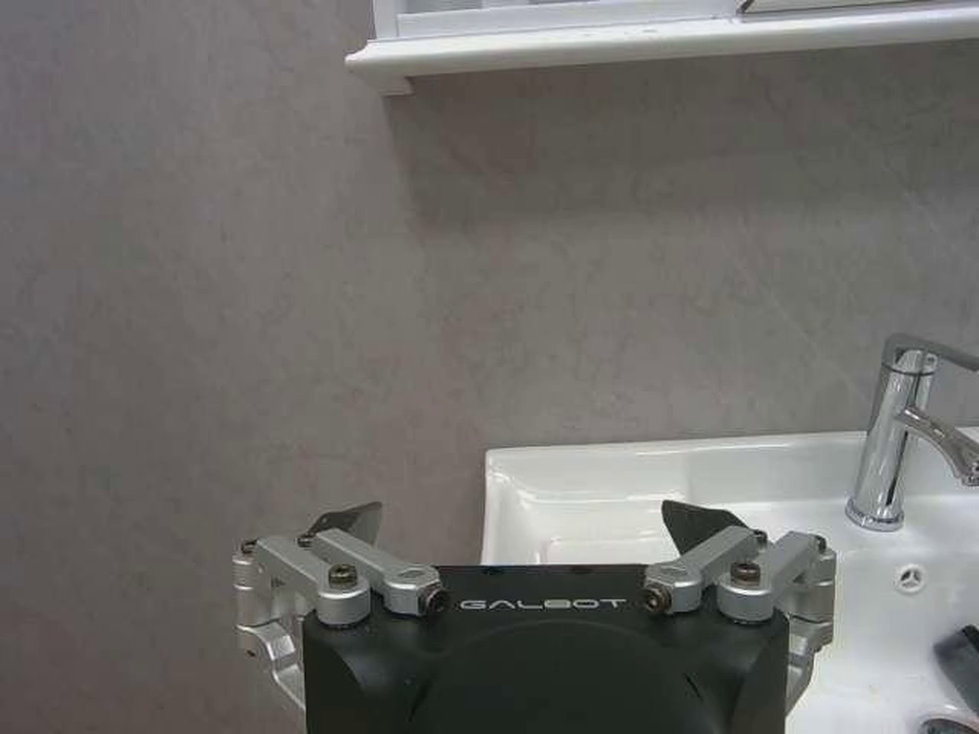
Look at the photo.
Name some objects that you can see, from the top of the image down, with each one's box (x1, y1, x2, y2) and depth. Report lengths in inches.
chrome faucet: [846, 333, 979, 531]; 20.9 in
white ceramic sink: [482, 433, 979, 734]; 21.9 in

